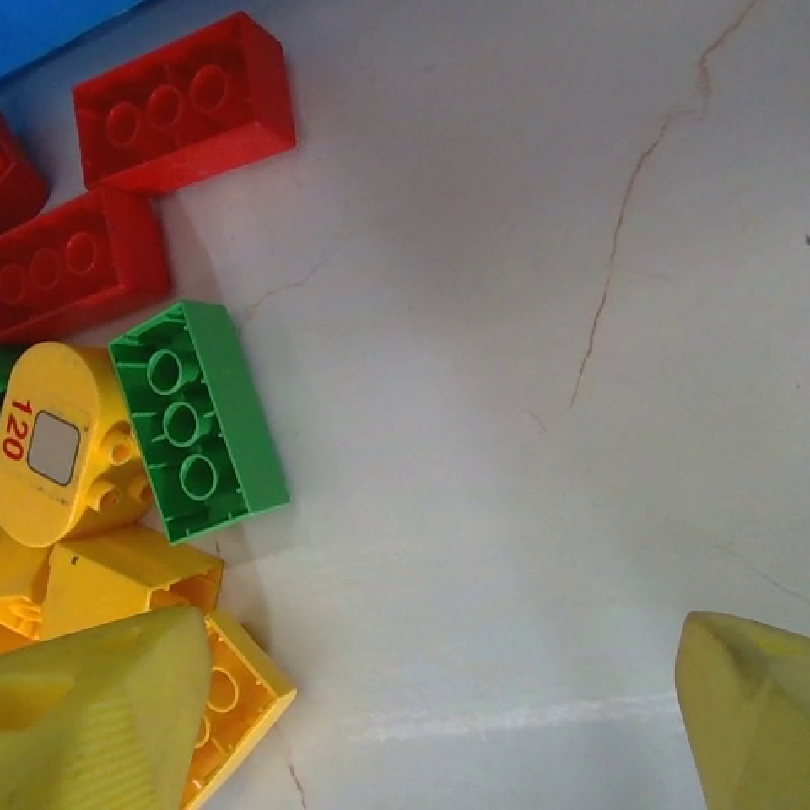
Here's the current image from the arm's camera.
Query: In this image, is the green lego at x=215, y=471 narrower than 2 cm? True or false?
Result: false
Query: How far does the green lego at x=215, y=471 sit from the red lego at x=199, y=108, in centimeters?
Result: 10.1 cm
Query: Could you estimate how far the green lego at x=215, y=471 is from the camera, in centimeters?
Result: 18.4 cm
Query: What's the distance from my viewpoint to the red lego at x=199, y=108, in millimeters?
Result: 183 mm
